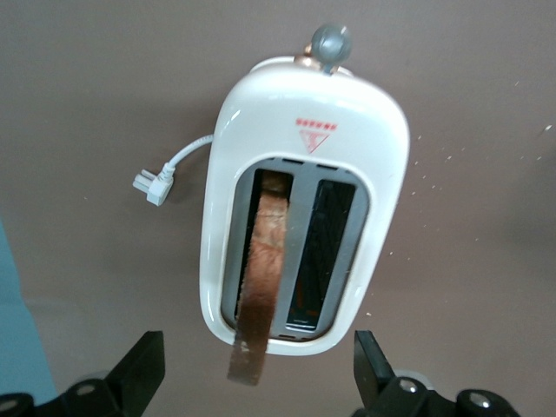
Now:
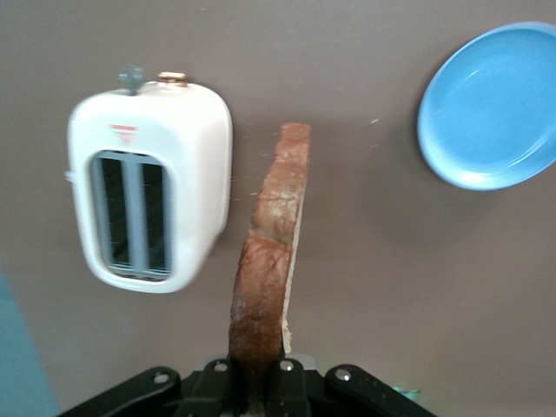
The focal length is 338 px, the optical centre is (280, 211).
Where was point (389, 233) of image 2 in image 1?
[527, 263]
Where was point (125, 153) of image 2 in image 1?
[304, 163]
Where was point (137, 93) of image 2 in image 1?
[333, 72]
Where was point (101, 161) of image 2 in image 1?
[257, 173]
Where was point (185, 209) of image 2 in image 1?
[372, 248]
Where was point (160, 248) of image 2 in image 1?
[311, 296]
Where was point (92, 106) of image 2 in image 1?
[273, 88]
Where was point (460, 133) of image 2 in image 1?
out of view
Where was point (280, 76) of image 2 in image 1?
[443, 64]
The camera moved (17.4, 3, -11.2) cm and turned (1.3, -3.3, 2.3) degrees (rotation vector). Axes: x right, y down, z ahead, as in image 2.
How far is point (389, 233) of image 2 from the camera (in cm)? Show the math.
In image 1: (527, 263)
Lens distortion: small
Without the rotation = (527, 263) rotated by (-1.3, 3.3, -2.3) degrees = (561, 263)
Parallax in x = 561 − 389 = 172 px
Pixels from centre = 561 − 280 = 281 px
Depth = (focal length × move right − pixels from centre × move ahead) ÷ parallax = (338 × 17.4 − 281 × (-11.2)) ÷ 172 = (5881.2 − (-3147.2)) ÷ 172 = 9028.4 ÷ 172 = 52.5 cm
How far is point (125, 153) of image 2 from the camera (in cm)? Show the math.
In image 1: (304, 163)
Lens distortion: small
Without the rotation = (304, 163) rotated by (-1.3, 3.3, -2.3) degrees = (322, 169)
Parallax in x = 322 − 125 = 197 px
Pixels from centre = 322 − 280 = 42 px
Depth = (focal length × move right − pixels from centre × move ahead) ÷ parallax = (338 × 17.4 − 42 × (-11.2)) ÷ 197 = (5881.2 − (-470.4)) ÷ 197 = 6351.6 ÷ 197 = 32.2 cm
